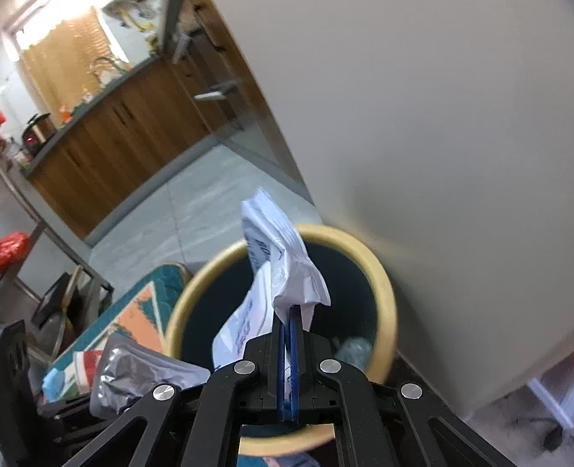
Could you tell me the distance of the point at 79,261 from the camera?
0.825 metres

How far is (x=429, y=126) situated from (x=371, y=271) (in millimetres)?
158

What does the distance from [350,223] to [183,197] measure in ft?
3.943

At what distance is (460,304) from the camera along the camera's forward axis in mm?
157

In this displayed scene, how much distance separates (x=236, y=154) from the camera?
54.37 inches

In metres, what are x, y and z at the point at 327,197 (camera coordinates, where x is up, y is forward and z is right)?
(0.039, 0.274, 0.043)

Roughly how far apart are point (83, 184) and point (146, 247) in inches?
32.70

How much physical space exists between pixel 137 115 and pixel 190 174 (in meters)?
0.543

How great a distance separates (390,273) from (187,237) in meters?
0.875

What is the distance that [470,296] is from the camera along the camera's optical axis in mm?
140

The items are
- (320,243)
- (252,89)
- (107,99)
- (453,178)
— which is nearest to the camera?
(453,178)

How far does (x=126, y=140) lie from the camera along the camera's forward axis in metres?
1.347

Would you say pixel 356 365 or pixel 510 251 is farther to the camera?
pixel 356 365

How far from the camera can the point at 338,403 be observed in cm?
6.3

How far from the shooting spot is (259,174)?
1081mm

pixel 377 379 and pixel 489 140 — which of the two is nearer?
pixel 489 140

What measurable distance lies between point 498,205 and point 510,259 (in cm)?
3.1

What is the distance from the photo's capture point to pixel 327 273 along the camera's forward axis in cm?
32.3

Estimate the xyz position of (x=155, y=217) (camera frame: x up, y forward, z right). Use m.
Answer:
(0.095, 1.277, -0.709)

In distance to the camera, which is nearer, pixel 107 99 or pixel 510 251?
pixel 510 251

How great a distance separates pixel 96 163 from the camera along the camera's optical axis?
130.3 centimetres

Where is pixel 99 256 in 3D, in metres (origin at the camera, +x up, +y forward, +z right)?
(-0.120, 1.329, -1.180)

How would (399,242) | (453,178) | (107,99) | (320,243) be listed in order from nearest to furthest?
(453,178)
(399,242)
(320,243)
(107,99)
